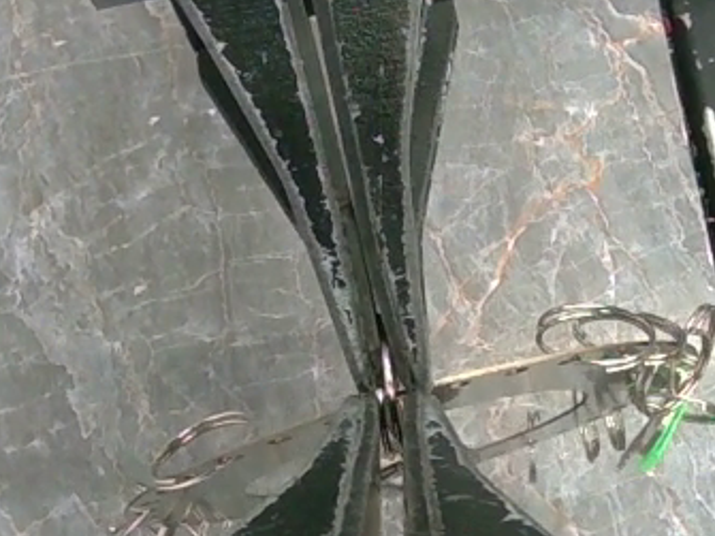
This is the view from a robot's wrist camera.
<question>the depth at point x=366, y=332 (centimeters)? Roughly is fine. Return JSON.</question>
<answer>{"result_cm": 14}</answer>
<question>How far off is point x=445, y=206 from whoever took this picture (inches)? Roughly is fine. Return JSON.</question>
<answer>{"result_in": 14}</answer>
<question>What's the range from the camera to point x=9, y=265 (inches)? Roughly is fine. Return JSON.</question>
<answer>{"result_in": 15}</answer>
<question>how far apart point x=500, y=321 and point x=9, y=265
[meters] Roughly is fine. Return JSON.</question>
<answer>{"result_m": 0.19}</answer>
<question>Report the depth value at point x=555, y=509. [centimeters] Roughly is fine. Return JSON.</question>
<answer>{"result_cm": 33}</answer>
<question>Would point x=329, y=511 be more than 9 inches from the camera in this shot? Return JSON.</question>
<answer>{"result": false}</answer>
